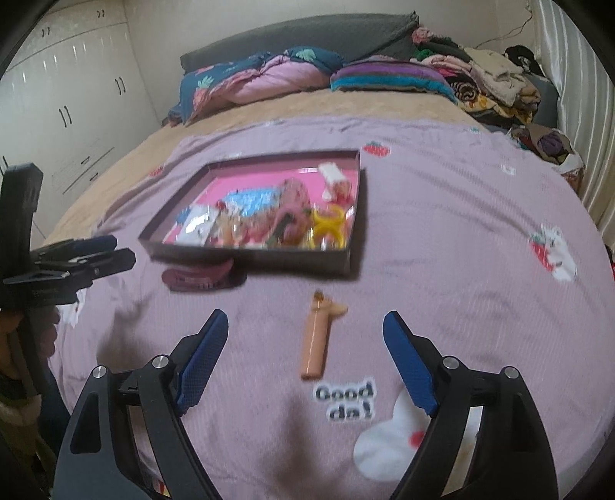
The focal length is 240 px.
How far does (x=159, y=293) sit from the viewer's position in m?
0.26

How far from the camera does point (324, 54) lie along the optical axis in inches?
37.46

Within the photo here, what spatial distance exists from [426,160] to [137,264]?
51.8 cm

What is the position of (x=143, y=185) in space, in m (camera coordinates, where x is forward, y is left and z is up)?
(0.490, 0.418, 0.175)

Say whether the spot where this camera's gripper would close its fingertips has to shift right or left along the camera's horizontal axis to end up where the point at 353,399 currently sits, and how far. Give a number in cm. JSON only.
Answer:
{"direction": "right", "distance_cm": 3.5}

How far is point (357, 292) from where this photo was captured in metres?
0.22

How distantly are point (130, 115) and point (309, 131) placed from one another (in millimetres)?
2629

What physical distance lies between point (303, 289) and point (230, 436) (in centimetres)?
15.5

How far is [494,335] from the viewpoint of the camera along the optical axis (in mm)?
153

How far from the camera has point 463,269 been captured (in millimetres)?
206

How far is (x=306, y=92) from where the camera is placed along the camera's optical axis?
1.09 m

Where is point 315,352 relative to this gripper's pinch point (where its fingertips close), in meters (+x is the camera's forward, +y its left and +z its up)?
(0.048, -0.007, -0.043)

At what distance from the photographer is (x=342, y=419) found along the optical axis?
141mm

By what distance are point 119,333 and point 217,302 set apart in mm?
157

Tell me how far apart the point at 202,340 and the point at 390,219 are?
251 mm

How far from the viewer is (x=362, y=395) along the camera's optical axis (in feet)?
0.50

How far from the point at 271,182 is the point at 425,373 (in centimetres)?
37.4

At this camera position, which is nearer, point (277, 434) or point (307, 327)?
point (277, 434)

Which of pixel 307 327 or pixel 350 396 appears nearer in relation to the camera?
pixel 350 396

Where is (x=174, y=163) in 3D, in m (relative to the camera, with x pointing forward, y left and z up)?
(0.554, 0.367, 0.252)

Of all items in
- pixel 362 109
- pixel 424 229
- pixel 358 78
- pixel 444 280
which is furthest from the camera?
pixel 358 78

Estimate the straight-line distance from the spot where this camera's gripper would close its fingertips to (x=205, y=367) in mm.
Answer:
64

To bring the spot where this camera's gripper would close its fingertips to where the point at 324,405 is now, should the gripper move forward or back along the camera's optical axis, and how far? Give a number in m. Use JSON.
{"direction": "forward", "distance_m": 0.023}

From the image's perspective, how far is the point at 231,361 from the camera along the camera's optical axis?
0.621 ft

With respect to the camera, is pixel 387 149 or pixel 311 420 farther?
pixel 387 149

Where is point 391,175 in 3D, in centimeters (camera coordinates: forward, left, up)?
(34.0, -13.6, 12.2)

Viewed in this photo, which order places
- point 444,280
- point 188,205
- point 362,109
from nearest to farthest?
point 444,280 < point 188,205 < point 362,109
